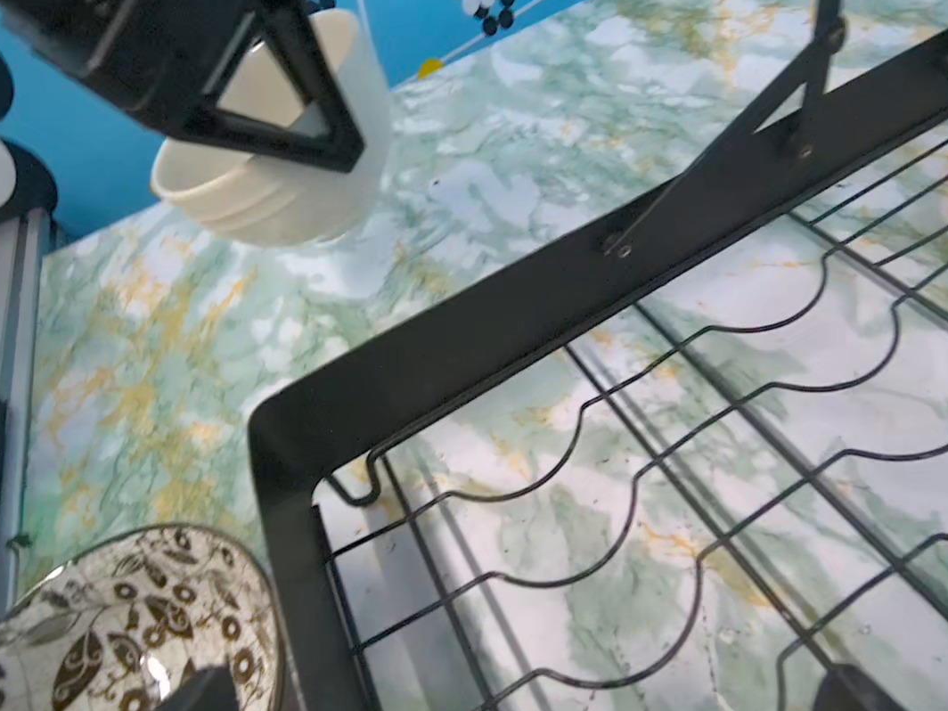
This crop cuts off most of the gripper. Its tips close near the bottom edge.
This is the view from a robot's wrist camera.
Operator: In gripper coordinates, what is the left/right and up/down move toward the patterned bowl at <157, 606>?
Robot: left by 0.130 metres, down by 0.086 metres
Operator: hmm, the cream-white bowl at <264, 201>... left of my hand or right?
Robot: left
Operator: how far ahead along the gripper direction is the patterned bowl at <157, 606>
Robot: 0.094 metres
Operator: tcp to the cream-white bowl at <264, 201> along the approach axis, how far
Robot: 0.191 metres
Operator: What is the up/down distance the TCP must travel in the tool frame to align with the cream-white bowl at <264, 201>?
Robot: up by 0.031 metres
